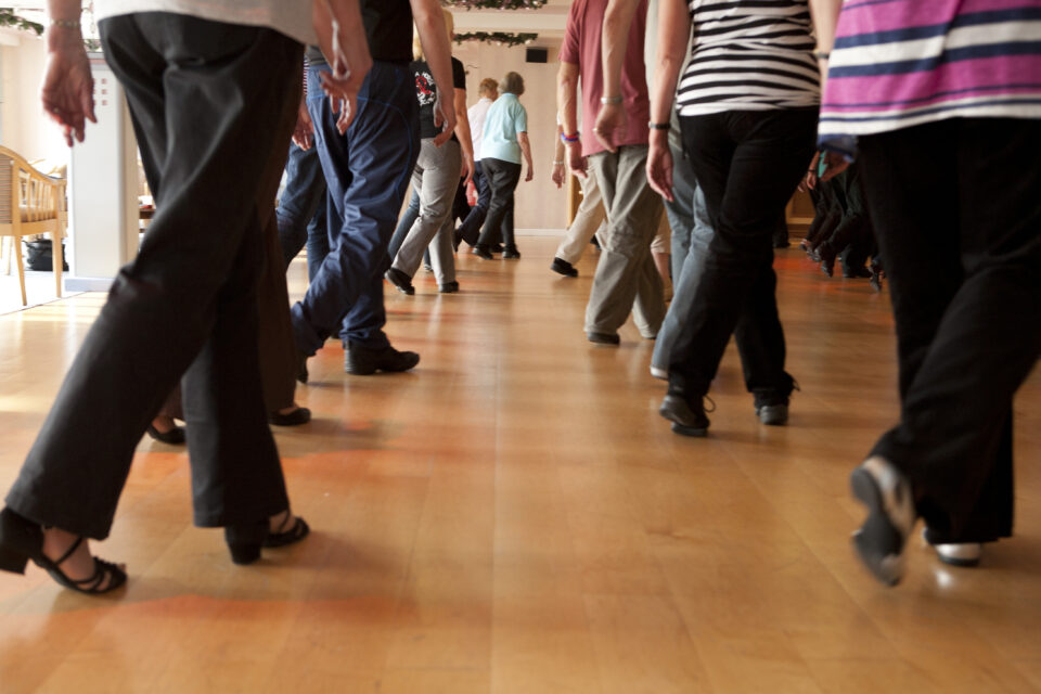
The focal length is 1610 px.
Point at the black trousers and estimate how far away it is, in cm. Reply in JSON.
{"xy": [741, 245], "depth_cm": 455.8}
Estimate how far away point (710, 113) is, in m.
4.541
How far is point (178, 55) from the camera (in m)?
3.410
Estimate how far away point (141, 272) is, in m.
3.375
